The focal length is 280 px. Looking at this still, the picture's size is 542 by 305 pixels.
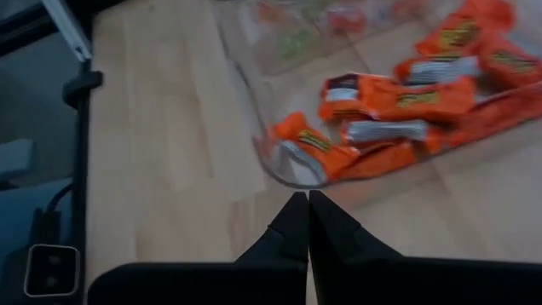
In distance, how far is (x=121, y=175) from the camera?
310 millimetres

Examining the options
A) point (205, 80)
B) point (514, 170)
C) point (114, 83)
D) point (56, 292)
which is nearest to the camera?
point (514, 170)

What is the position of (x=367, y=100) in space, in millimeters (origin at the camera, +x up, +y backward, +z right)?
(44, -237, 83)

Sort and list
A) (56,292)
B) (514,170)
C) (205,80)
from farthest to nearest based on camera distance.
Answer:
(205,80) → (56,292) → (514,170)

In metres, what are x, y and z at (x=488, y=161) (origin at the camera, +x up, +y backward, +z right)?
(-0.007, -0.221, 0.176)

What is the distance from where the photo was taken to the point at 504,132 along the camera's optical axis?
0.747ft

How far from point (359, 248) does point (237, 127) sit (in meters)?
0.25

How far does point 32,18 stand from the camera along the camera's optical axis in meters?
0.49

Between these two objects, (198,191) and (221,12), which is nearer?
(198,191)

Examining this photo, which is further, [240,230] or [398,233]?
[240,230]

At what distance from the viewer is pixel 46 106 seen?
1.387 ft

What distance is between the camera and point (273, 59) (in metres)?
0.33

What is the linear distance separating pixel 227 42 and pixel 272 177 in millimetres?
202

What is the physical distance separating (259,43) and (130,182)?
0.727 feet

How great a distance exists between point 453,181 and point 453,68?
98 mm

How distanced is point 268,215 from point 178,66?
0.24 m

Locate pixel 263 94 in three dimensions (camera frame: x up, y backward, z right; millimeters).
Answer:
(64, -308, -8)

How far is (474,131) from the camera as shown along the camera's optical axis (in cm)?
22.2

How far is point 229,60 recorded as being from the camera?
345 mm

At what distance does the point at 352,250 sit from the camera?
0.06 metres

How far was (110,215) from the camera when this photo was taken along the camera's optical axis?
0.29 meters

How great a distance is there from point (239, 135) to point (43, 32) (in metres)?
0.44
